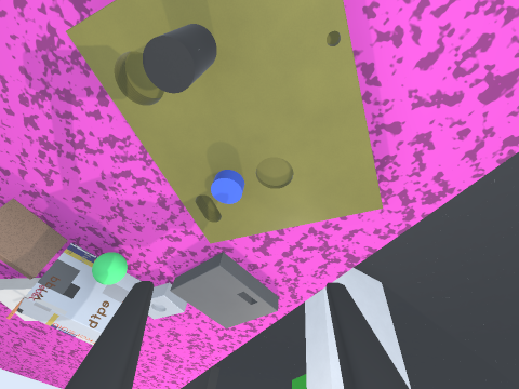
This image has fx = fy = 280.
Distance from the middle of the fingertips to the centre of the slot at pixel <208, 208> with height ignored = 85 mm
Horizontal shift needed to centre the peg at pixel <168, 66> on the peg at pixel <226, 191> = 106 mm
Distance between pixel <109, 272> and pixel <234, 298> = 153 mm
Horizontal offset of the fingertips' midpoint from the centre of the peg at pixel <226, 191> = 46 mm
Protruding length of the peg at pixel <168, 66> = 50 mm
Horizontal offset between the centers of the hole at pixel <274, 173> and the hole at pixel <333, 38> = 104 mm
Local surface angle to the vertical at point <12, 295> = 89°
